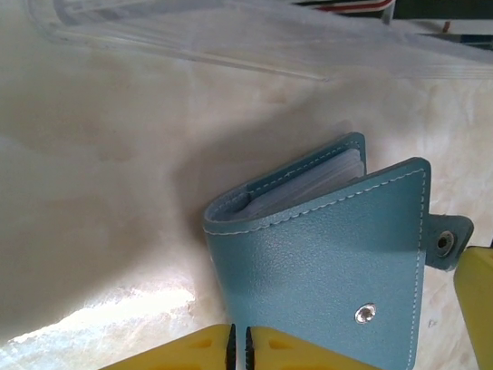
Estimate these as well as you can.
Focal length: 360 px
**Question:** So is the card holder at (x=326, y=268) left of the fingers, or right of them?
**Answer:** From the hand's current position, the card holder at (x=326, y=268) is to the right.

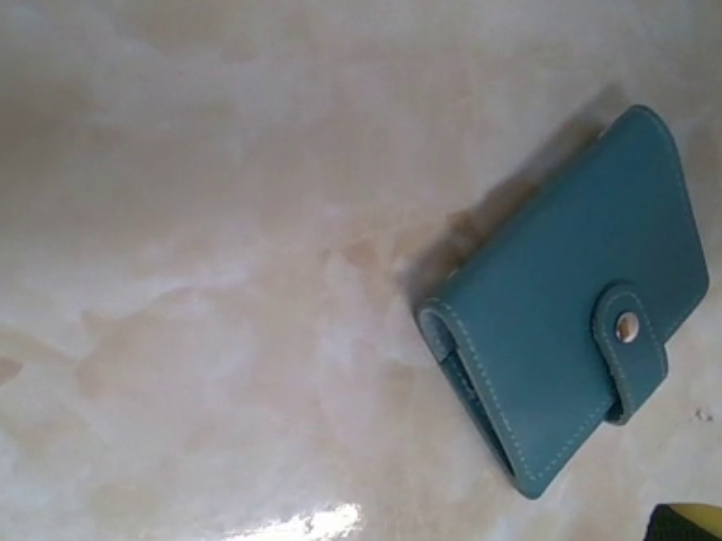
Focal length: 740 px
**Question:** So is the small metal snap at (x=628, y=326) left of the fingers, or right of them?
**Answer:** From the hand's current position, the small metal snap at (x=628, y=326) is to the right.

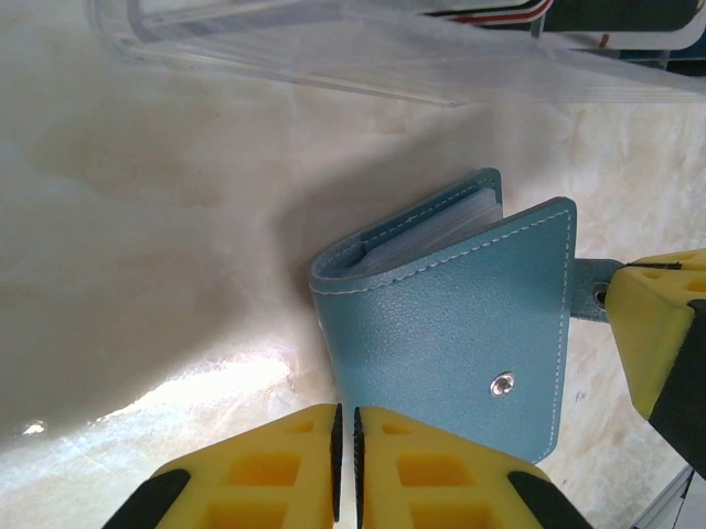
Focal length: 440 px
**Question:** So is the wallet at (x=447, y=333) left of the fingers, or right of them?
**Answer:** From the hand's current position, the wallet at (x=447, y=333) is to the right.

